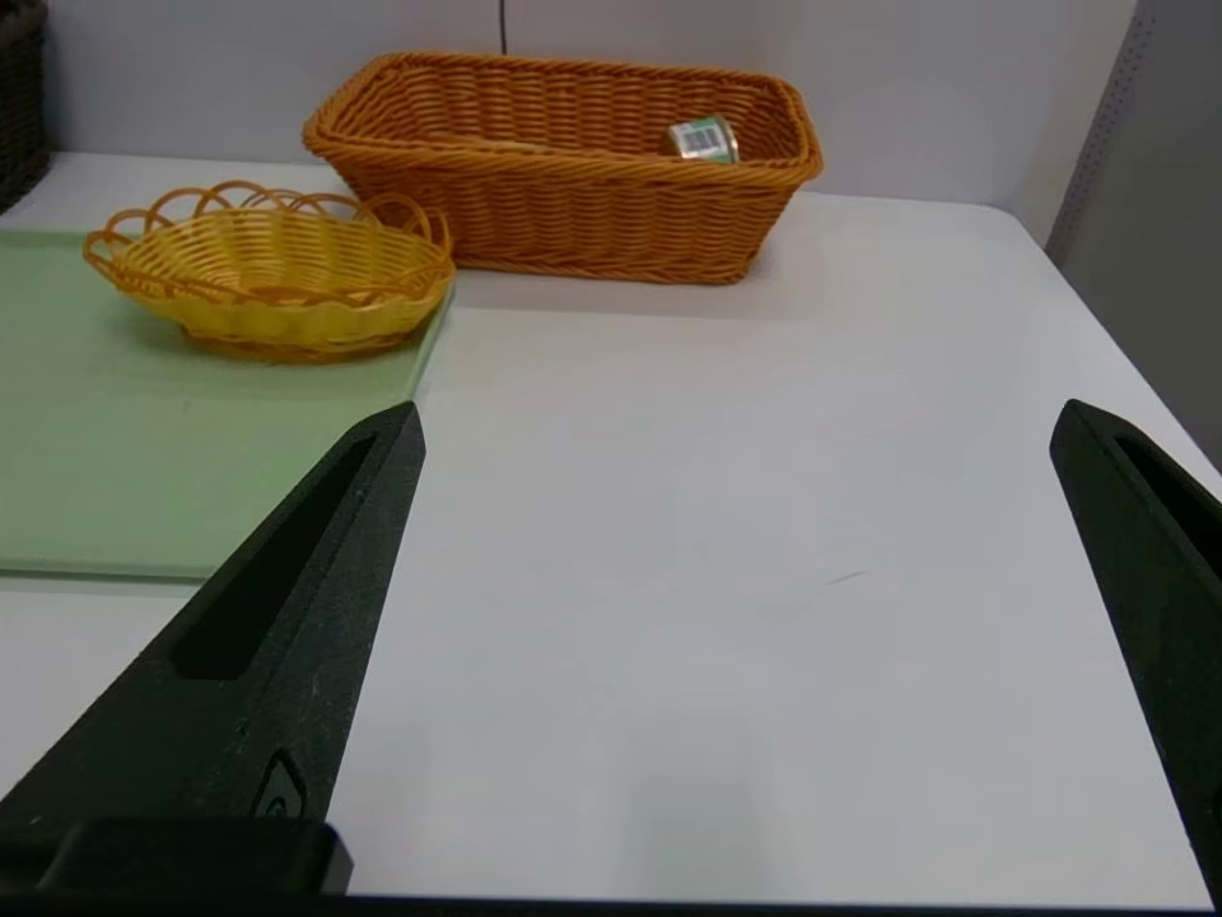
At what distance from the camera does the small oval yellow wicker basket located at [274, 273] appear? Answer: 46.2 centimetres.
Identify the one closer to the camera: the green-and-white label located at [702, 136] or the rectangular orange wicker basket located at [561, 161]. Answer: The rectangular orange wicker basket.
